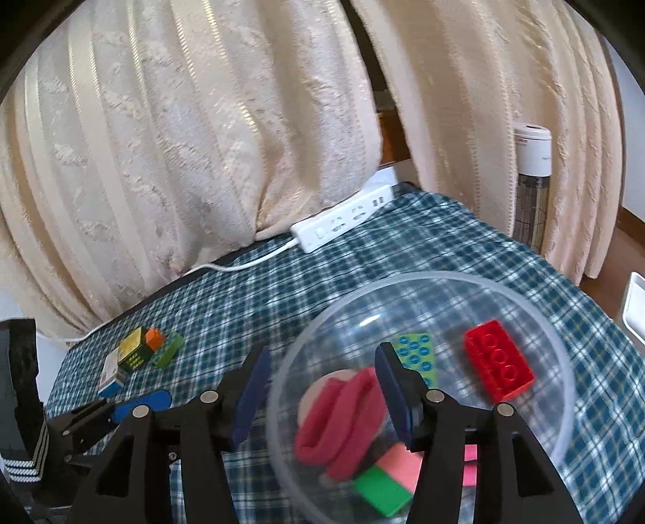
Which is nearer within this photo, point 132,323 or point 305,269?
point 305,269

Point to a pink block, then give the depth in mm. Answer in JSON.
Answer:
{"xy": [399, 464], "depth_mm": 109}

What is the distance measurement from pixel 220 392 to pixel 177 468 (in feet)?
0.668

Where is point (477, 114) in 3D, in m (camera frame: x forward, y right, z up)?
(0.292, 0.265, 0.292)

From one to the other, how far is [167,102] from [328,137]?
0.809ft

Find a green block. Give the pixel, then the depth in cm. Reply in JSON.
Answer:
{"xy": [381, 490], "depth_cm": 10.0}

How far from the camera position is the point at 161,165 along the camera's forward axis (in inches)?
13.69

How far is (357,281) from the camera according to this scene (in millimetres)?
297

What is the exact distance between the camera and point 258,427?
0.189 m

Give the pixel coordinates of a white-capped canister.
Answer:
(532, 177)

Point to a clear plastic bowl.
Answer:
(564, 363)

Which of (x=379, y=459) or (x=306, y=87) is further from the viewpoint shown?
(x=306, y=87)

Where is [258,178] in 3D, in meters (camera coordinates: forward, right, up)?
(0.387, -0.112, 0.179)

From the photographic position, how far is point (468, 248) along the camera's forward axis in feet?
0.887

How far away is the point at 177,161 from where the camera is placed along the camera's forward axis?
0.288m

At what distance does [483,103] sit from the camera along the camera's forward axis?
26.7 centimetres

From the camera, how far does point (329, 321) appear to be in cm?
22.2

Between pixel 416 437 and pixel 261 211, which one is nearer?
pixel 416 437

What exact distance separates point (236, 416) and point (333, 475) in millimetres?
90

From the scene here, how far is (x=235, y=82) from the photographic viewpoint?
0.957 ft

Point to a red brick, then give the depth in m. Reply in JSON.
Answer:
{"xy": [498, 369], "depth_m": 0.138}

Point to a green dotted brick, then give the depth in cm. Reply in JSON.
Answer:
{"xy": [417, 355], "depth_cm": 17.3}

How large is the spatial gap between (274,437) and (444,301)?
196mm
